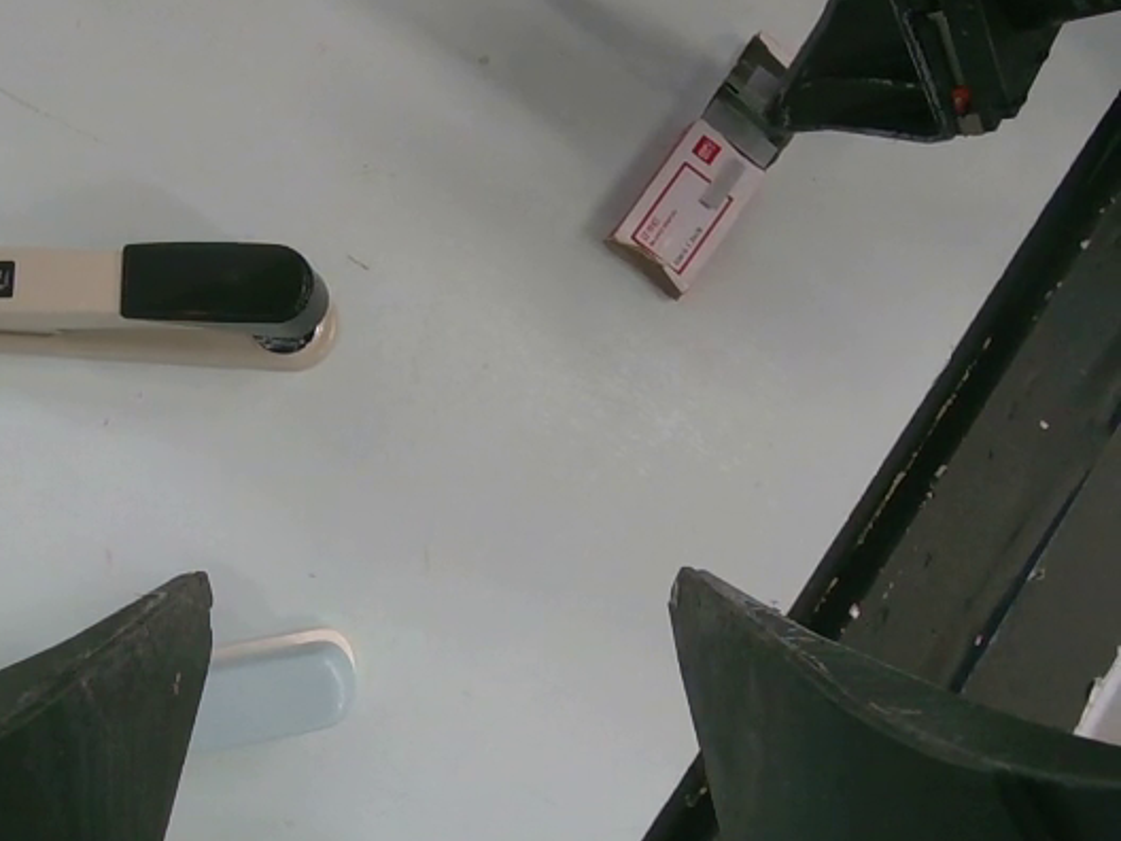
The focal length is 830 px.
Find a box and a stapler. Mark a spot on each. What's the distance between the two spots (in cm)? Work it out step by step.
Box: pixel (708, 181), depth ≈ 34.6 cm
Stapler: pixel (198, 304), depth ≈ 26.9 cm
Offset in the image plane ≈ 20.2 cm
Depth offset = 34.6 - 26.9 = 7.7 cm
Distance = sqrt(offset in the image plane^2 + depth offset^2) = sqrt(20.2^2 + 7.7^2) = 21.6 cm
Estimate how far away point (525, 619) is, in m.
0.336
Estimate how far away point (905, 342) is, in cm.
37.2
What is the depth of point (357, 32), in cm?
33.8
